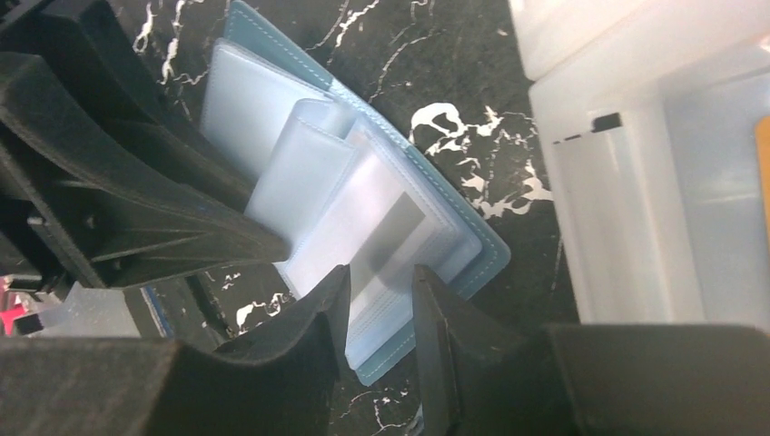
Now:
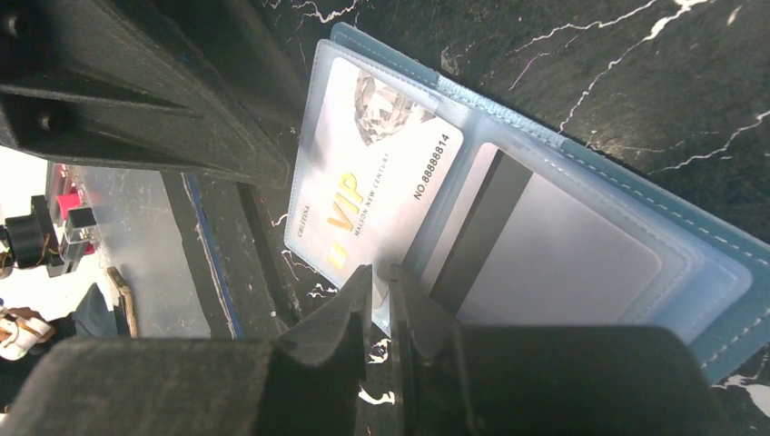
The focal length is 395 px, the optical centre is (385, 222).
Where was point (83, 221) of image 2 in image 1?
[31, 329]
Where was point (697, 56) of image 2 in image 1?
[356, 48]
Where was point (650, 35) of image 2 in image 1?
[337, 44]
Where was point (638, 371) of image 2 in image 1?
on the gripper
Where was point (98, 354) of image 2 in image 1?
on the gripper
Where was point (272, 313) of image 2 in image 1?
[203, 324]
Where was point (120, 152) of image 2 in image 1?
moved
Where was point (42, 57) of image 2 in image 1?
moved
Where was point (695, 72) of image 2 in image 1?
[358, 56]
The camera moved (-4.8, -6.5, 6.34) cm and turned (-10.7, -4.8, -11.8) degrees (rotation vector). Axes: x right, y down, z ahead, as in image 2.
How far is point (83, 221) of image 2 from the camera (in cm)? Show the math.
In image 1: (31, 329)
Lens distortion: small
Without the rotation = (31, 329) rotated by (10.7, 4.8, 11.8) degrees = (85, 184)
Parallax in y = 184 - 221 = -37 px
Pixels from centre = 184 - 222 = -38 px
Depth = (focal length · move down - pixels from centre · move ahead) / parallax = (395 · (-6.5) - (-38) · 6.34) / (-37) = (-2567.5 - (-240.92)) / (-37) = -2326.58 / (-37) = 62.9 cm
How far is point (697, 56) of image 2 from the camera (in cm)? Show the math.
In image 1: (356, 48)
Lens distortion: small
Without the rotation = (356, 48) rotated by (10.7, 4.8, 11.8) degrees = (436, -48)
Parallax in x = 436 - 697 = -261 px
Pixels from centre = 436 - 385 = 51 px
Depth = (focal length · move right - pixels from centre · move ahead) / parallax = (395 · (-4.8) - 51 · 6.34) / (-261) = (-1896 - 323.34) / (-261) = -2219.34 / (-261) = 8.5 cm
